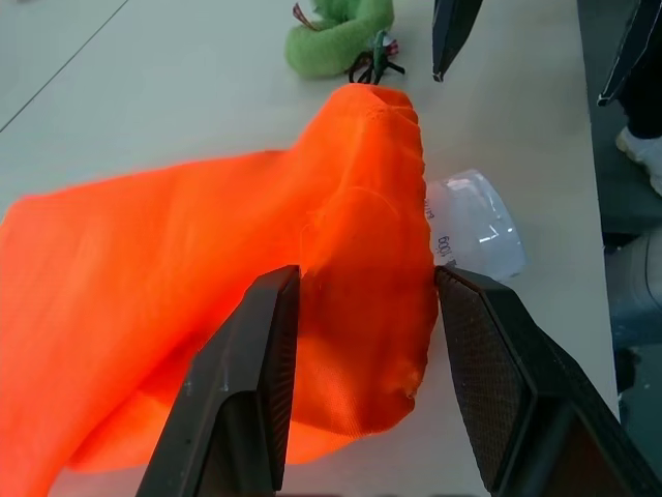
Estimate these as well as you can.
What's the depth of the point at column 116, row 256 in this frame?
16.4 centimetres
How far from the camera would you say the point at column 383, row 216 is?
10.7 centimetres
Find the depth of the point at column 61, row 69.
34.4 centimetres
Now find how far the point at column 463, row 29 is from the point at column 163, row 318.
15.4 centimetres
